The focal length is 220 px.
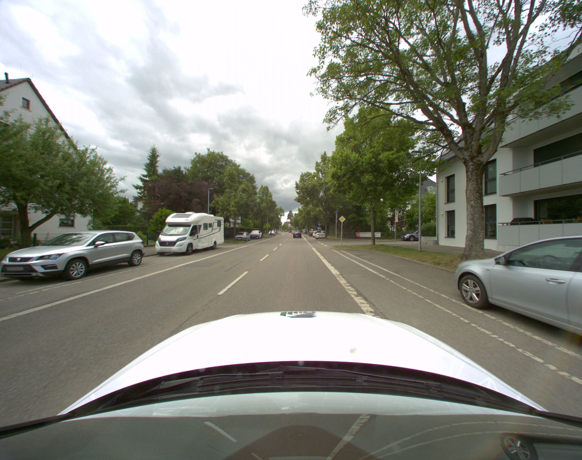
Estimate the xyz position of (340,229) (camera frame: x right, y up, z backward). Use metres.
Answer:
(8.88, -0.14, -42.64)

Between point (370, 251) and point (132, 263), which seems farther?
point (370, 251)

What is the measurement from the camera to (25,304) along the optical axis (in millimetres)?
4677

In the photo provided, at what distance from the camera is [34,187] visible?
10.7 metres

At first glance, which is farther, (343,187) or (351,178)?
(343,187)

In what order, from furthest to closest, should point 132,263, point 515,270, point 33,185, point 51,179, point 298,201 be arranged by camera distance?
point 298,201
point 51,179
point 33,185
point 132,263
point 515,270

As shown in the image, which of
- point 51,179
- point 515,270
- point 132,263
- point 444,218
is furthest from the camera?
point 444,218

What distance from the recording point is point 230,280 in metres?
6.70

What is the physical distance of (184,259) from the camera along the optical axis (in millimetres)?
11883

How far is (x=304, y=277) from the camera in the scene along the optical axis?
700 centimetres

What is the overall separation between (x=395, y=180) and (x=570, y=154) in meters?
8.55

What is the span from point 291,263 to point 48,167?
13.6 meters

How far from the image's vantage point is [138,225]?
3085 centimetres

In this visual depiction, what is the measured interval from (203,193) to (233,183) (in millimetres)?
4846

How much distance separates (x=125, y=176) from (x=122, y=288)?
12809 mm

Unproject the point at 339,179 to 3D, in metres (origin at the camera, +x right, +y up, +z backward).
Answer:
(3.60, 3.89, -17.52)

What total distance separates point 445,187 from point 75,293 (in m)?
22.7

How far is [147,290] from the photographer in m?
5.78

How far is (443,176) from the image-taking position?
60.7 ft

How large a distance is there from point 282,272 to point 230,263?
3.51 metres

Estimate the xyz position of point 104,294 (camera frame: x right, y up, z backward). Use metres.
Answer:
(-4.70, -1.59, -5.37)

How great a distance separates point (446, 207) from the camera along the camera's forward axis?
18096 mm

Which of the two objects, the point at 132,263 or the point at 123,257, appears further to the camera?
the point at 132,263
